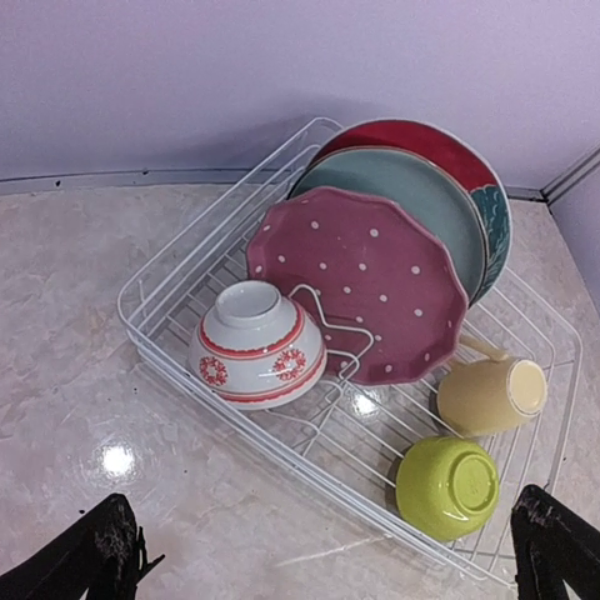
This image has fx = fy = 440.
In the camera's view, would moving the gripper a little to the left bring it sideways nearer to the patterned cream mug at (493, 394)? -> no
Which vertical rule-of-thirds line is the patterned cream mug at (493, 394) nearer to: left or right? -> right
